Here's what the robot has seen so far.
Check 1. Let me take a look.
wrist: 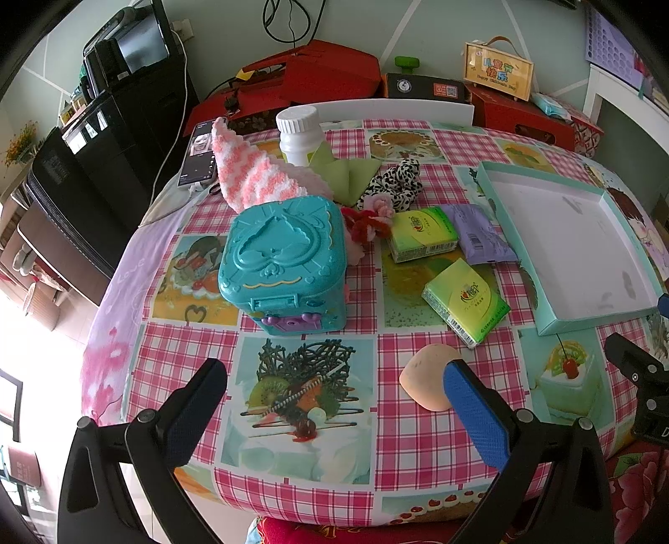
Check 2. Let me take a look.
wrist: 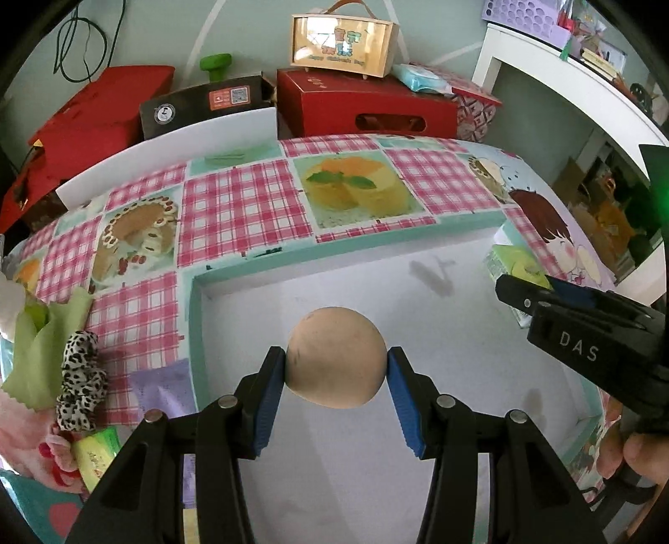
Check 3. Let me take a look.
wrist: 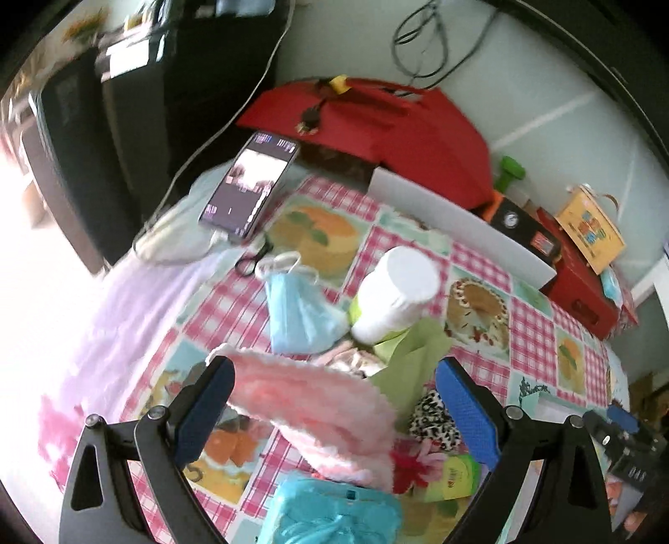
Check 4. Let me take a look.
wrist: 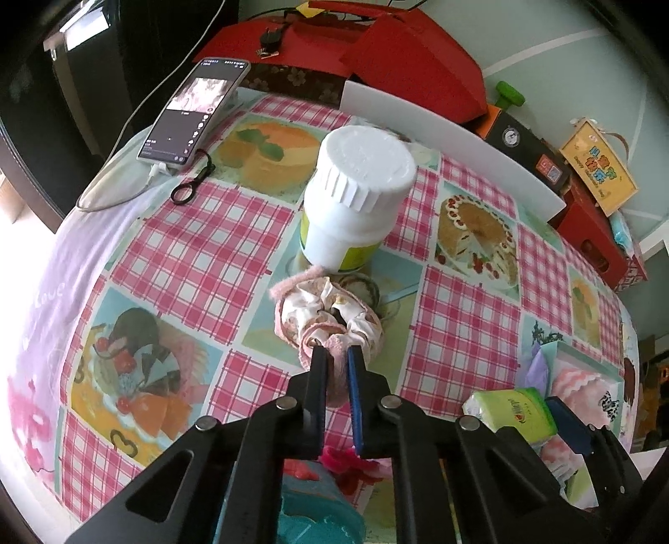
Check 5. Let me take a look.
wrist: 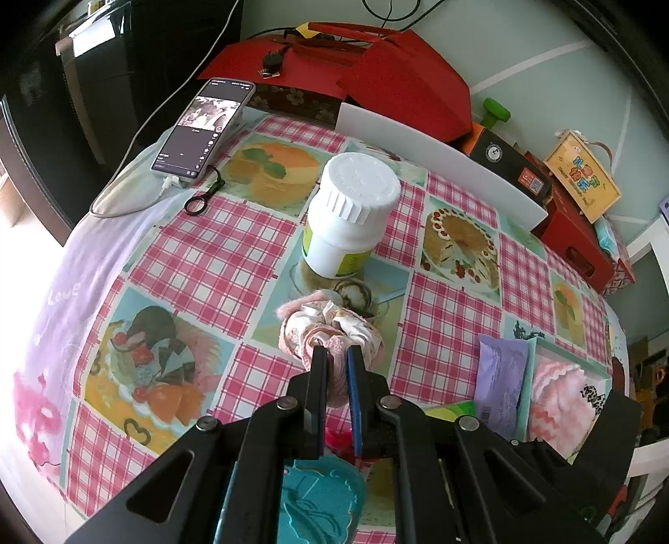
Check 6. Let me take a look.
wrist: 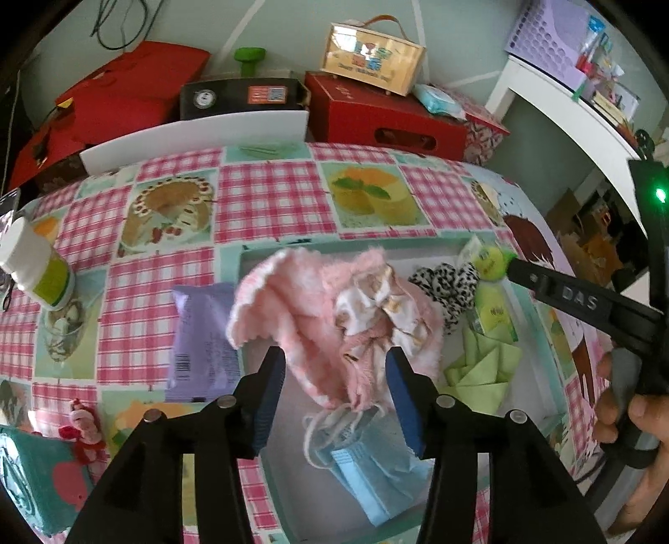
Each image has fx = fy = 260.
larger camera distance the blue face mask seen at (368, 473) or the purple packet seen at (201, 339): the purple packet
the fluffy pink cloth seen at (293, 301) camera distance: 6.4in
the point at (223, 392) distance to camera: 6.0in
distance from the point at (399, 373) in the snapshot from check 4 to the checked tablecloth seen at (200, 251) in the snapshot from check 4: 7.0in
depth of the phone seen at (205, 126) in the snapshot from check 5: 9.3in
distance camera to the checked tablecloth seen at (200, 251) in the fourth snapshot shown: 7.2in
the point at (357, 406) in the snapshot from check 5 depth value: 3.1in
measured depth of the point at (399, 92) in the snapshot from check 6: 16.2in
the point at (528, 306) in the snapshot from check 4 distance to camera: 8.7in
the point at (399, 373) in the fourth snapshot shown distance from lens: 6.9in
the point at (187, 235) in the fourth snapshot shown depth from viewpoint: 7.2in
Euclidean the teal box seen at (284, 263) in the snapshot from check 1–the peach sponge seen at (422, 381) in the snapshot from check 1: 4.8in
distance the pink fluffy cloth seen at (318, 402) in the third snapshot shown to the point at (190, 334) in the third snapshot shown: 5.9in
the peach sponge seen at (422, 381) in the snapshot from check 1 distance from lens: 6.4in
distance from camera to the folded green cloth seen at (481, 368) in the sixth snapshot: 7.2in
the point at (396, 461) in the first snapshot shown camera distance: 5.6in
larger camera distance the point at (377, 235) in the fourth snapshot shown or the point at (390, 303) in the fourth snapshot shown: the point at (390, 303) in the fourth snapshot shown
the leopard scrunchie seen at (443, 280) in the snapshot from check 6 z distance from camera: 8.4in
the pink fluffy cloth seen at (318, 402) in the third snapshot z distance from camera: 5.7in
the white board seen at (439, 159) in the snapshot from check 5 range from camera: 13.5in
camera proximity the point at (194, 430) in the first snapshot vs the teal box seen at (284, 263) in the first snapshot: the point at (194, 430) in the first snapshot
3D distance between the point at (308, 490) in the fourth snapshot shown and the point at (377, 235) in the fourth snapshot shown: 5.3in
